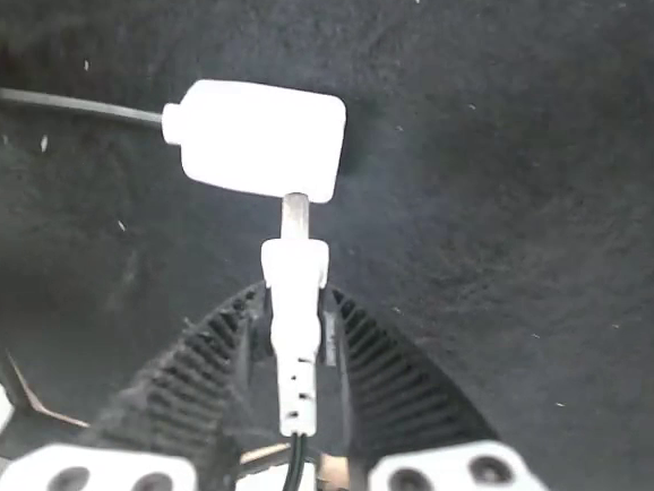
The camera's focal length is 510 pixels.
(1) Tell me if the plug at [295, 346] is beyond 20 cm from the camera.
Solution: no
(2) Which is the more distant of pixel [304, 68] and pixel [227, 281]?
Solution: pixel [227, 281]
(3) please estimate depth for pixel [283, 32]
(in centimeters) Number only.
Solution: 15.5
